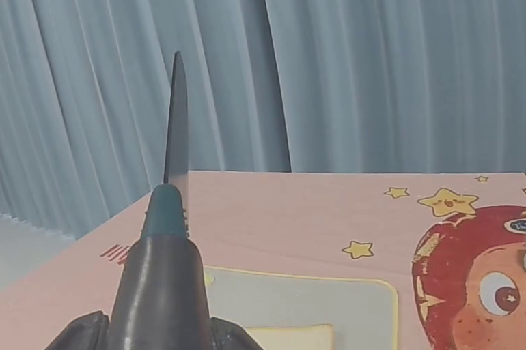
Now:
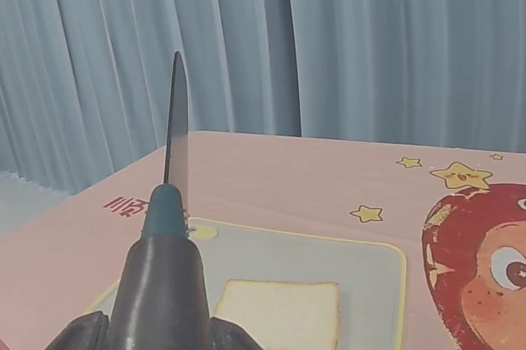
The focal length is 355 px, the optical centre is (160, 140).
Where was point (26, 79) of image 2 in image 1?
[15, 119]
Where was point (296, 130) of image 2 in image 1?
[285, 163]
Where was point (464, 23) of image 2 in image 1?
[442, 44]
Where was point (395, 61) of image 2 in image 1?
[378, 86]
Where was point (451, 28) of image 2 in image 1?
[430, 50]
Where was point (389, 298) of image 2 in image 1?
[382, 335]
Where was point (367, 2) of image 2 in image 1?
[346, 31]
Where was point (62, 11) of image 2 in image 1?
[48, 51]
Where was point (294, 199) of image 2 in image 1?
[287, 239]
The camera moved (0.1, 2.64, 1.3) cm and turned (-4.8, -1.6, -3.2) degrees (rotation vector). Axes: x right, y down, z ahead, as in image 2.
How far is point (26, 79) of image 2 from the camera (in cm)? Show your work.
Match in image 1: (15, 119)
Lens distortion: too large to triangulate
Depth ≈ 223.4 cm
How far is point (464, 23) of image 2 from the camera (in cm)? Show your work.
Match in image 1: (442, 44)
Lens distortion: too large to triangulate
Depth ≈ 71.2 cm
